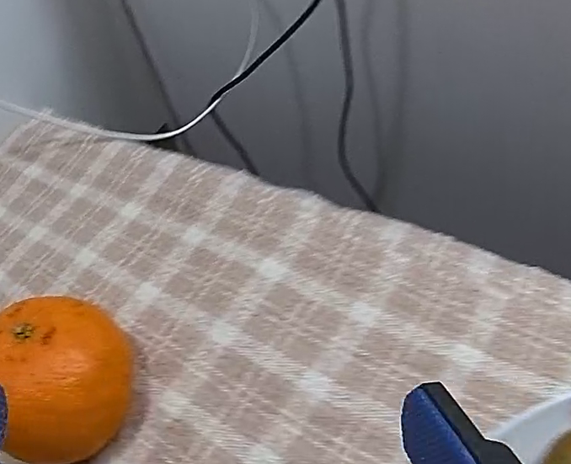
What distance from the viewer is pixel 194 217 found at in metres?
0.274

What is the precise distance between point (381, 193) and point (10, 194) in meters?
0.314

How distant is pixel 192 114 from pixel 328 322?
1.170ft

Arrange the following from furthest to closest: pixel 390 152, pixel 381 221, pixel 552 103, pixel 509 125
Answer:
1. pixel 390 152
2. pixel 509 125
3. pixel 552 103
4. pixel 381 221

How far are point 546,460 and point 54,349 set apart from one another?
0.179 metres

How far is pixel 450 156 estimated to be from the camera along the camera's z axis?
39.4 cm

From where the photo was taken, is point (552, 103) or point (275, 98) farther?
point (275, 98)

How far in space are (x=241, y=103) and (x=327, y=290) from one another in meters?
0.288

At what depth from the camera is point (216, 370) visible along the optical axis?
21.8 cm

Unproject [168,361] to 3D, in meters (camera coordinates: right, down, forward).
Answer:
(-0.052, 0.058, 0.223)

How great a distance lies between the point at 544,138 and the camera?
332mm

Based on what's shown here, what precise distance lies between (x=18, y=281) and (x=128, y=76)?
282 mm

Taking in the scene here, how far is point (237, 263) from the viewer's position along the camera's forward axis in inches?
9.82

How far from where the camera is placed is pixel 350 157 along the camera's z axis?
0.457 m

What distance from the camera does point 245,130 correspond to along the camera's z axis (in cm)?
50.2

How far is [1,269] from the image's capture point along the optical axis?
277 mm

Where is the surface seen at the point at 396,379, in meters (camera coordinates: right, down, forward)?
(0.046, 0.059, 0.203)

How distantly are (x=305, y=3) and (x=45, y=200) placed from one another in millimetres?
230

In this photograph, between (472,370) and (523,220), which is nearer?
(472,370)

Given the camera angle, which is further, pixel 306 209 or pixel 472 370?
pixel 306 209

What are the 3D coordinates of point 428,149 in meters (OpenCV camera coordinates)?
(0.116, -0.065, 0.403)

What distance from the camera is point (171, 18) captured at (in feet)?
1.411

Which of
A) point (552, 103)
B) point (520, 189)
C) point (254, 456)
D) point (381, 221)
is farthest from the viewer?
point (520, 189)
